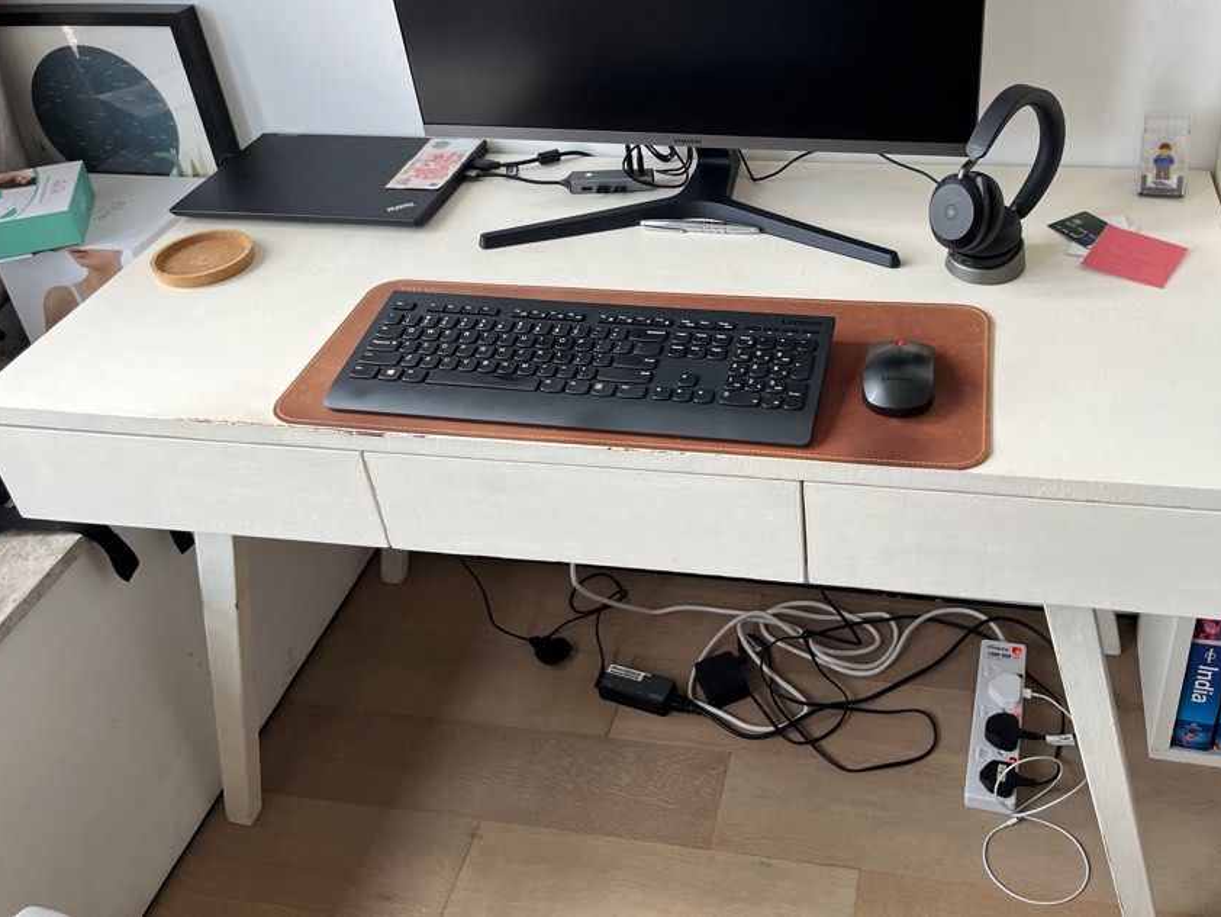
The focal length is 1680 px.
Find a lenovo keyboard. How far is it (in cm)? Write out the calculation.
Location: (589, 367)
Edge pixels: (350, 357), (820, 376)
Span in pixels = √((820 - 350)² + (376 - 357)²) = 470 px
True span ≈ 42.9 cm
Depth = focal length · true span / span in pixels = 1680 · 42.9 / 470 = 153.3 cm
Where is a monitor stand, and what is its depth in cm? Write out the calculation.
Location: (693, 206)
Edge pixels: (477, 237), (895, 253)
Span in pixels = √((895 - 477)² + (253 - 237)²) = 418 px
True span ≈ 43.6 cm
Depth = focal length · true span / span in pixels = 1680 · 43.6 / 418 = 175.2 cm
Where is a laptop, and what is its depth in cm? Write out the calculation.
Location: (319, 180)
Edge pixels: (170, 209), (464, 174)
Span in pixels = √((464 - 170)² + (209 - 174)²) = 296 px
True span ≈ 32.9 cm
Depth = focal length · true span / span in pixels = 1680 · 32.9 / 296 = 186.7 cm
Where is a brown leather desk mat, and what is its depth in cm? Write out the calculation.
Location: (840, 388)
Edge pixels: (300, 375), (991, 388)
Span in pixels = √((991 - 300)² + (388 - 375)²) = 691 px
True span ≈ 61.8 cm
Depth = focal length · true span / span in pixels = 1680 · 61.8 / 691 = 150.3 cm
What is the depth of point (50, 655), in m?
1.690
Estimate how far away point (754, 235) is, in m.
1.736
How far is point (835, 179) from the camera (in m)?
1.833
